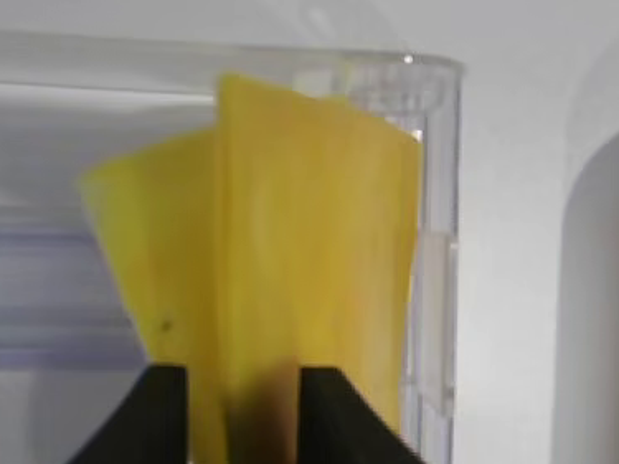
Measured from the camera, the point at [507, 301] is 20.3 cm away.
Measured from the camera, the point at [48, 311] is 19.6 cm away.
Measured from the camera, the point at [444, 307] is 20.2 cm away.
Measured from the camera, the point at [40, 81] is 19.0 cm away.
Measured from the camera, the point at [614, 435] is 20.8 cm away.
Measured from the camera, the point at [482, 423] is 20.6 cm away.
